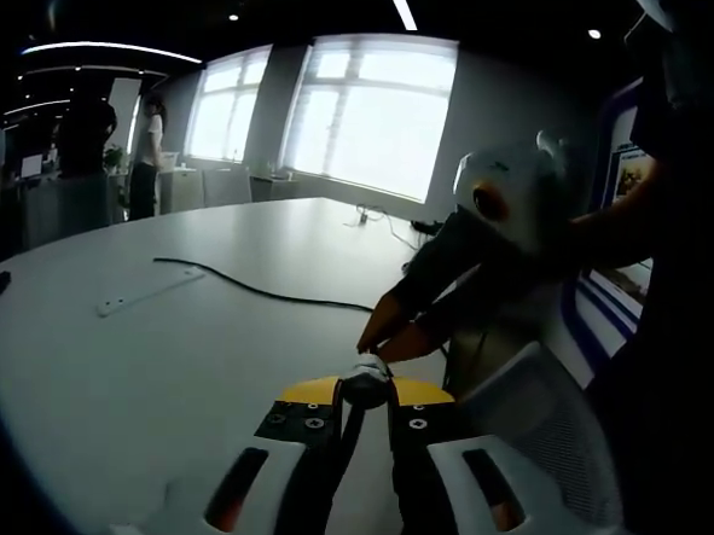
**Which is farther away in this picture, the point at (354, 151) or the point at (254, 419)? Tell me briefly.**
The point at (354, 151).

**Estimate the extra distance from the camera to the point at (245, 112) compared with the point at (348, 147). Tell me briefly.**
About 0.41 m.

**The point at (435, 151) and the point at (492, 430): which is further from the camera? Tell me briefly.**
Probably the point at (435, 151).

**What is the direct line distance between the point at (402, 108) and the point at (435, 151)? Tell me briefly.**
0.56 m

